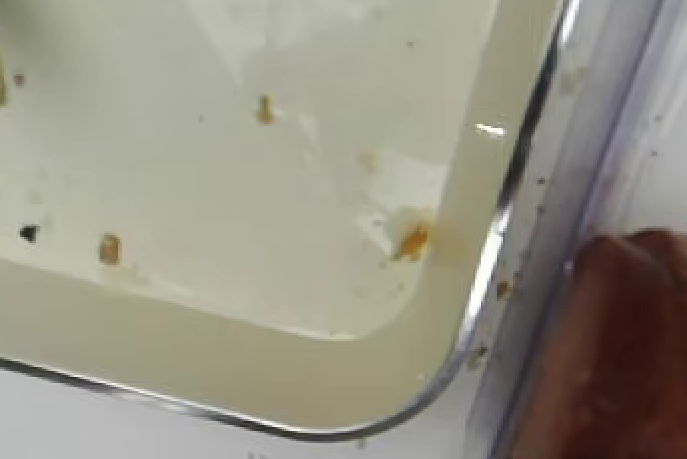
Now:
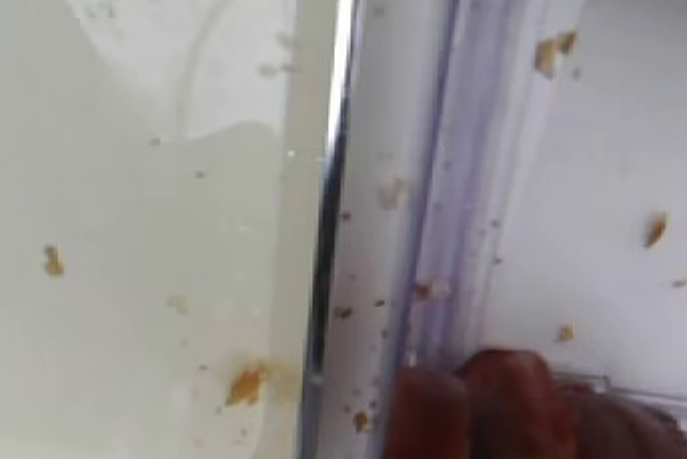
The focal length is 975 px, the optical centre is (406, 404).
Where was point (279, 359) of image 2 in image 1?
[443, 222]
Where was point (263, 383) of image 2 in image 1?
[425, 243]
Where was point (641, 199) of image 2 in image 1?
out of view
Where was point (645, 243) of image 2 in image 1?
out of view
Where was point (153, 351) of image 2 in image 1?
[335, 203]
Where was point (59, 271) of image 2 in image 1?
[268, 120]
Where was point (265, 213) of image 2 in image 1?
[459, 86]
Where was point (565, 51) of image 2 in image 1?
out of view
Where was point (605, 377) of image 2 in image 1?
out of view
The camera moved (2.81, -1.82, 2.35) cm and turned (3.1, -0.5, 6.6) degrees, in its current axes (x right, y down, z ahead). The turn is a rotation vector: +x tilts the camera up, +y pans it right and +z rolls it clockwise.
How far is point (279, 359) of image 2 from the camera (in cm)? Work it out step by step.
Same point in image 1: (443, 222)
Lens distortion: small
With the camera's turn undone = (443, 222) rotated by (-3.1, 0.5, -6.6) degrees = (433, 272)
Shift in x = 433 - 279 = 154 px
Pixels from centre = 433 - 406 = 27 px
Depth = (focal length · move right - pixels from centre · move ahead) / shift = (975 · 2.81 - 27 · 2.35) / 154 = (2739.75 - 63.45) / 154 = 2676.3 / 154 = 17.4 cm
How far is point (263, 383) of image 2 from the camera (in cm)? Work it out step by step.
Same point in image 1: (425, 243)
Lens distortion: small
With the camera's turn undone = (425, 243) rotated by (-3.1, 0.5, -6.6) degrees = (418, 295)
Shift in x = 418 - 263 = 155 px
Pixels from centre = 418 - 406 = 12 px
Depth = (focal length · move right - pixels from centre · move ahead) / shift = (975 · 2.81 - 12 · 2.35) / 155 = (2739.75 - 28.2) / 155 = 2711.55 / 155 = 17.5 cm
